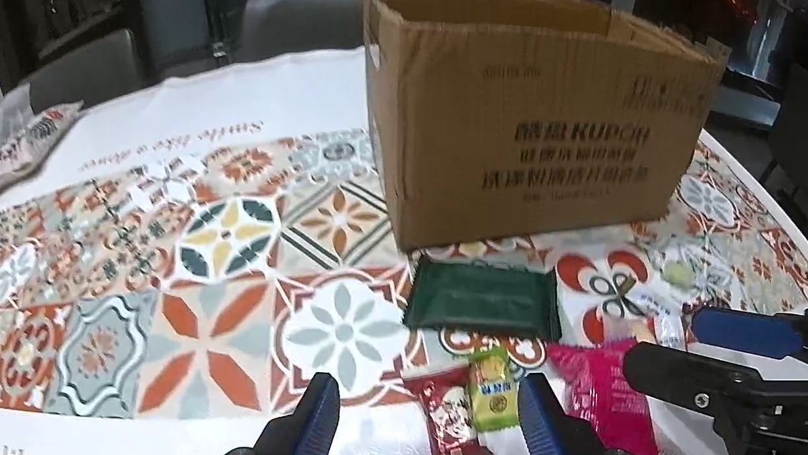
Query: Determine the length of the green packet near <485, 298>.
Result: About 8.9 cm
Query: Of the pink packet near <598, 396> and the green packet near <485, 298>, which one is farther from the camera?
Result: The green packet
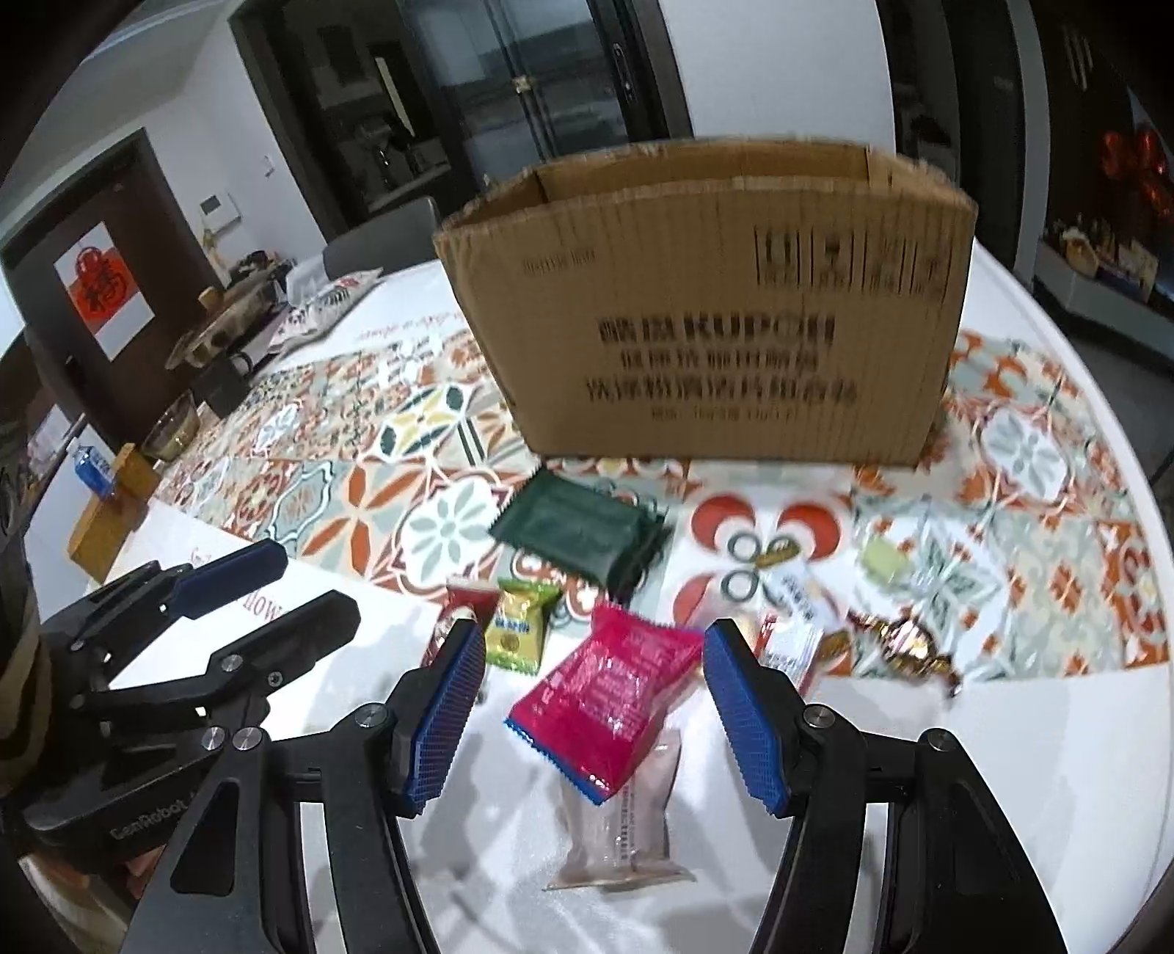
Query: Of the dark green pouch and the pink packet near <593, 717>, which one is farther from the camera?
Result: The dark green pouch
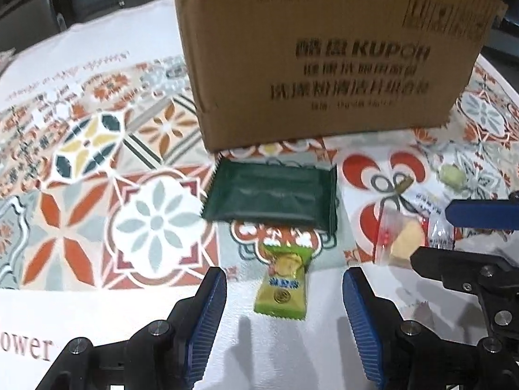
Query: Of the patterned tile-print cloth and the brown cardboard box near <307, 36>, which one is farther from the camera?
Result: The patterned tile-print cloth
